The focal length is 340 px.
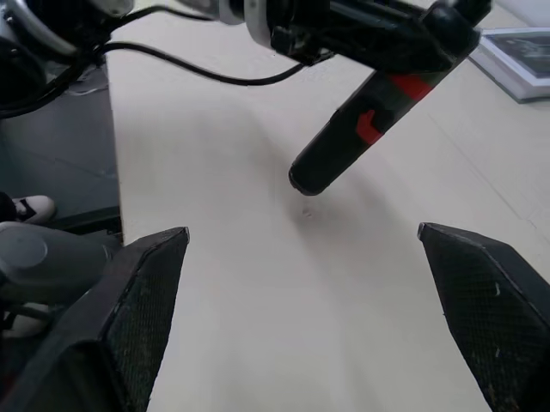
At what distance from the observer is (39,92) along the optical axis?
0.267 metres

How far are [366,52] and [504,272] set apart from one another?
0.426ft

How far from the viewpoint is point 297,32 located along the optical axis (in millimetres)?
178

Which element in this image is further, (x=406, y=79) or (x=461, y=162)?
(x=461, y=162)

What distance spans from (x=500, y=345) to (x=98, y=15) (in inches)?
11.78

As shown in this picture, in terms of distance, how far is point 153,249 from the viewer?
0.255 ft

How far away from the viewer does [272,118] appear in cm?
37.5

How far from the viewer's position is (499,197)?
35.3cm

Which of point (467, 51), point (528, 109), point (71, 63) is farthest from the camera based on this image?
point (528, 109)

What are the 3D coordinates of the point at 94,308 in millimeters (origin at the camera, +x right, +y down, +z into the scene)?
(-32, 18, 61)

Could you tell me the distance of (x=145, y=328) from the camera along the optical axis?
2.77 inches

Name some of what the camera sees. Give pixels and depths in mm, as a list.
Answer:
- screwdriver (369, 129): 191 mm

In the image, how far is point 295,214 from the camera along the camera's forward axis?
0.998 feet

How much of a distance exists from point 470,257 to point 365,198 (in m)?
0.251

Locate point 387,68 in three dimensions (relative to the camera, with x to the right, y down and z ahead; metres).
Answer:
(0.056, -0.067, 0.163)

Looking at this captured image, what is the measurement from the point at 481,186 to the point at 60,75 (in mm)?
412

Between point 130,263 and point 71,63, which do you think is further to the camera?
point 71,63

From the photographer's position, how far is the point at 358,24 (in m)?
0.156
